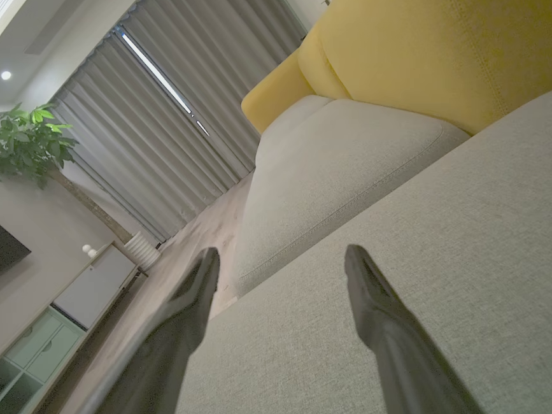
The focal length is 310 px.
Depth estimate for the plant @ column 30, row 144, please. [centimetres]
I'd estimate 285.3 cm.
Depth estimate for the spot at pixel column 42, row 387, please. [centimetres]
I'd estimate 176.5 cm.
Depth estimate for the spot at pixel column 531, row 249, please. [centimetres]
I'd estimate 21.7 cm.
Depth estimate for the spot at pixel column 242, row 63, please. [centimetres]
I'd estimate 343.4 cm.
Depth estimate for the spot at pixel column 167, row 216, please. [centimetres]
I'd estimate 399.3 cm.
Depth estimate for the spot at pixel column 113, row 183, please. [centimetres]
I'd estimate 386.1 cm.
